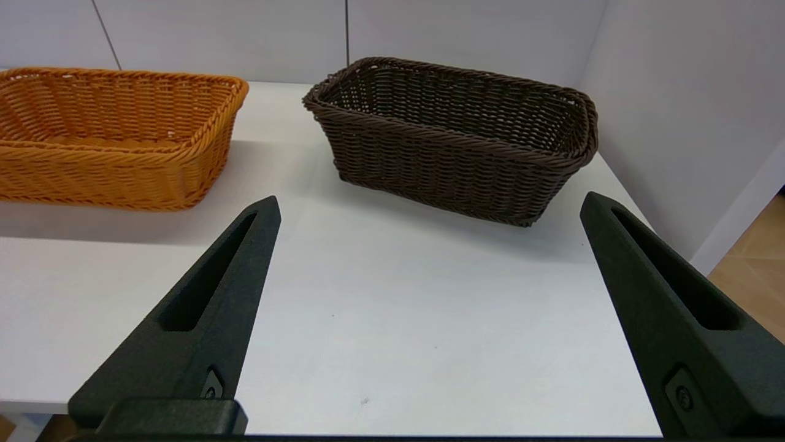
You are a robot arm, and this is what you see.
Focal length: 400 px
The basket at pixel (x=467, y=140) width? ~25.4 cm
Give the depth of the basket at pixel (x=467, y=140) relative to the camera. ~34.4 cm
